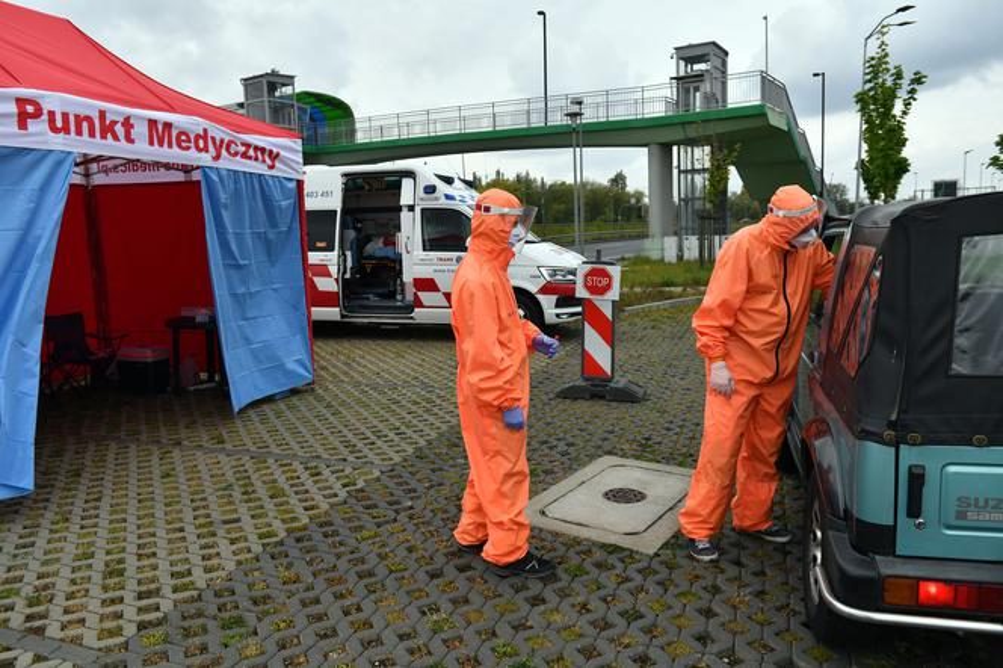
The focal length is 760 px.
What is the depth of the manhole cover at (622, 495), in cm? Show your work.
Opposite edges: (603, 496), (646, 496)
Actual size ≈ 29.1 cm
Size in the image = 646 - 603 = 43 px
Depth = focal length · actual size / size in the image = 760 · 29.1 / 43 = 514.3 cm
